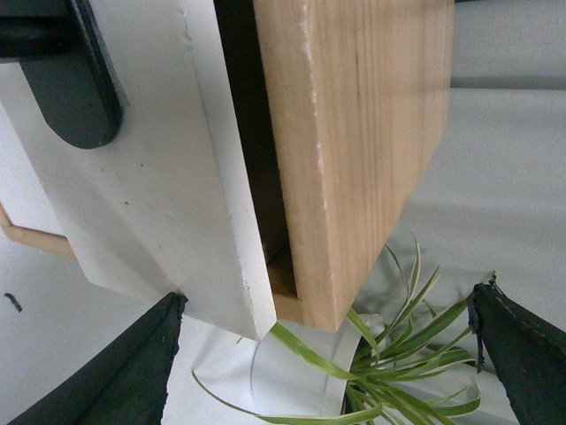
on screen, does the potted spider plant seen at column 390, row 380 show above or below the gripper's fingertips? below
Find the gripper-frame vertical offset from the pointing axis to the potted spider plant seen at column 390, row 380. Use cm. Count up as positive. -30.4
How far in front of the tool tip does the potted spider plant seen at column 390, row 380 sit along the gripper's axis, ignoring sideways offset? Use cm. 18.5
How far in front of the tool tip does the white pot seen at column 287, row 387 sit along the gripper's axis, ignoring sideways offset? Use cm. 17.4
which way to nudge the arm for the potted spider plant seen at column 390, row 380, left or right right
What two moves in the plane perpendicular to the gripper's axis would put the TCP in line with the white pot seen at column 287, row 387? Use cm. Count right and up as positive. (-0.3, -30.0)
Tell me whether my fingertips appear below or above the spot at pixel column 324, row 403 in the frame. above
